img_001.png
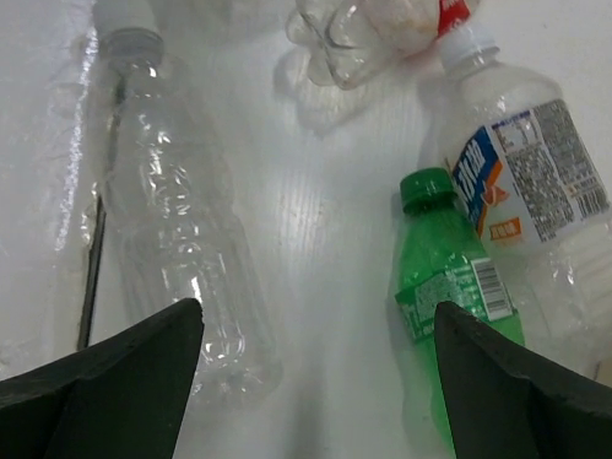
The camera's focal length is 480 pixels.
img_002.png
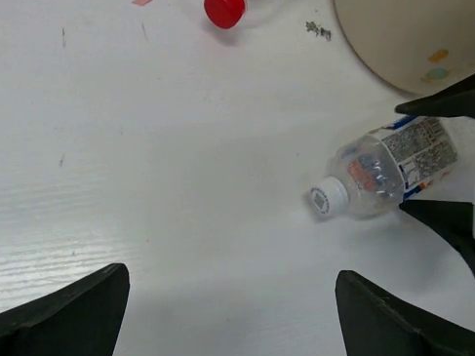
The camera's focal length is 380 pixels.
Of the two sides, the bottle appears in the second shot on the right.
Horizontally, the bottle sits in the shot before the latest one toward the left.
